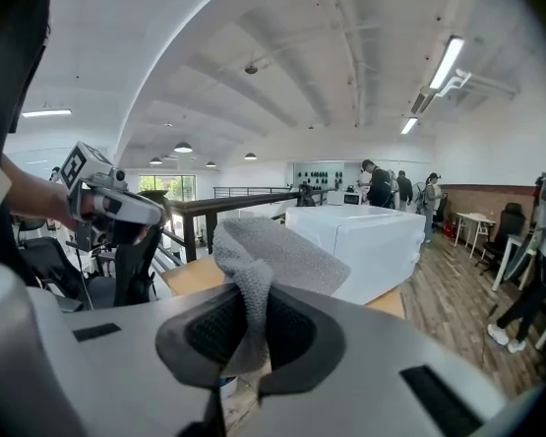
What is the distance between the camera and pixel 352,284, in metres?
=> Approximately 0.33 m.
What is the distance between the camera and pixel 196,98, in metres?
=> Approximately 3.17 m.
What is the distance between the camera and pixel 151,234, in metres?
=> Approximately 0.71 m.
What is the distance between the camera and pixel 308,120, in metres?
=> Approximately 5.22 m.
